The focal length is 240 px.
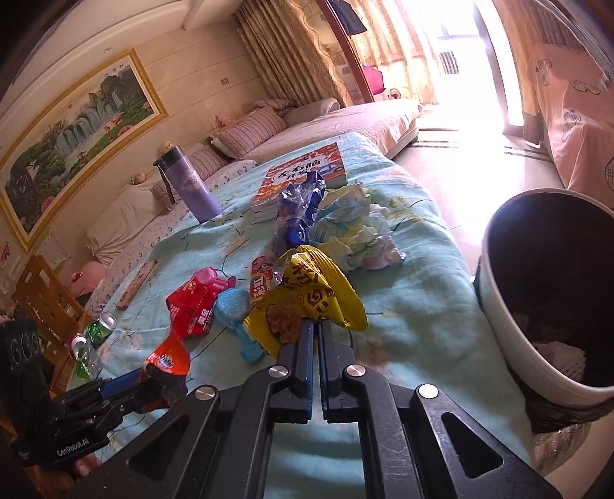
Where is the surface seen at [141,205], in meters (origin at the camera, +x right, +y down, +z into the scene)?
(-1.545, -0.521, 1.681)

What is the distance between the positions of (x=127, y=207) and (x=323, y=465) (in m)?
2.320

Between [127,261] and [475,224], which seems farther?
[127,261]

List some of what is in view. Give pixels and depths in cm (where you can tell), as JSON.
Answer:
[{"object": "crinkled yellow snack bag", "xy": [311, 295], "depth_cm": 12.6}, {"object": "dark liner", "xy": [534, 281]}]

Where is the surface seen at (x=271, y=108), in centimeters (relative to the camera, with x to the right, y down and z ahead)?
(-44.0, -168.0, 214.5)

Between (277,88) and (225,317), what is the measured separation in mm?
2993

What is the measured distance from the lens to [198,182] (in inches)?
18.00

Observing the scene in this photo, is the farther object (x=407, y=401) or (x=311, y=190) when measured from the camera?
(x=311, y=190)

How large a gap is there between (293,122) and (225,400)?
8.486ft

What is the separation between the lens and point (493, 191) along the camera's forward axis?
0.909 m

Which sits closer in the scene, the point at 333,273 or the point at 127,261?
the point at 333,273

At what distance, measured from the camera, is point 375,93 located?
2.511m

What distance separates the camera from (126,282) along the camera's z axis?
0.538 meters

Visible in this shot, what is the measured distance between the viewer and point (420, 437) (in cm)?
5.1

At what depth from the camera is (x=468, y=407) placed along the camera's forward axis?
91 mm

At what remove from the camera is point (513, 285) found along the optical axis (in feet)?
0.475

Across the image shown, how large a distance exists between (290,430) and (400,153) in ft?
6.141

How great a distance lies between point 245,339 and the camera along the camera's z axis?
0.657 ft
